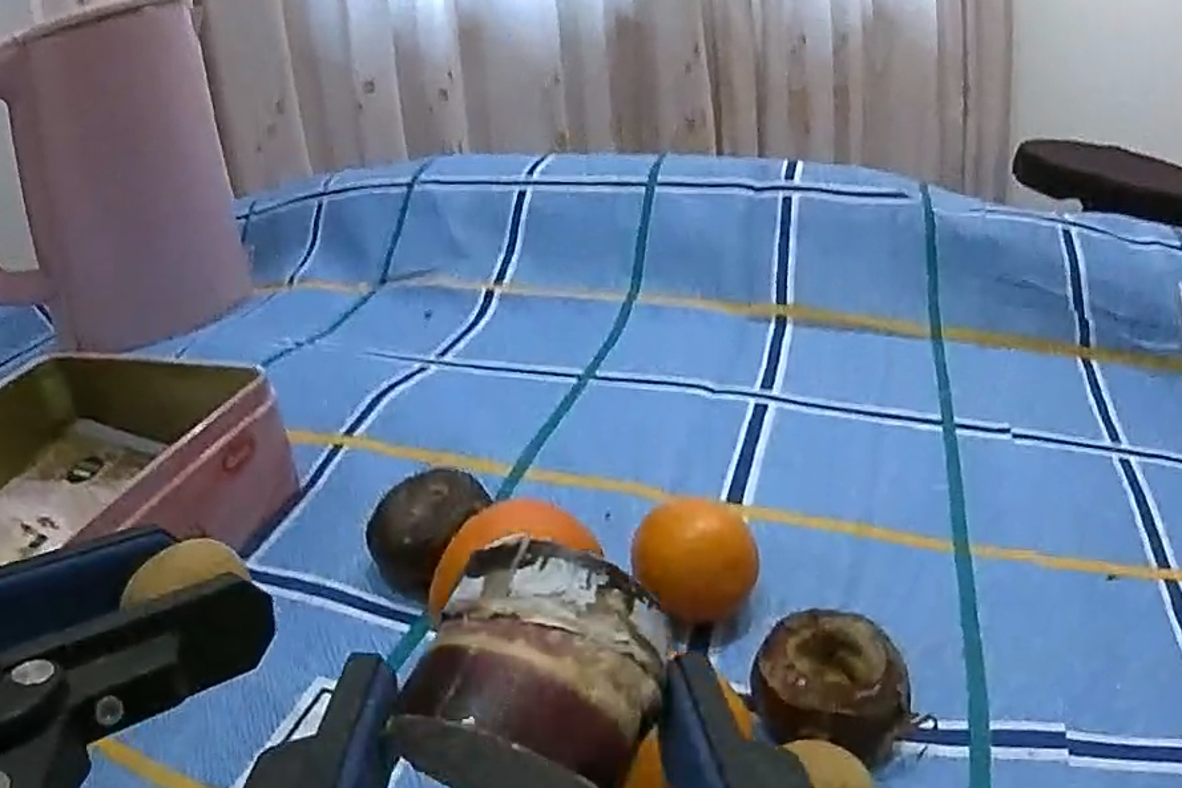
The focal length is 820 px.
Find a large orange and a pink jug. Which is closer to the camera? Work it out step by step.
Large orange: pixel (693, 554), depth ≈ 21.0 cm
Pink jug: pixel (124, 176), depth ≈ 41.7 cm
Comparison: 21.0 < 41.7
Closer: large orange
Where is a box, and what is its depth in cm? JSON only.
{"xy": [220, 476], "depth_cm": 25.9}
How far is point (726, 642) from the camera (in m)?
0.213
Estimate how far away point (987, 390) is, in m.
0.309
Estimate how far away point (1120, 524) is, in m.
0.226
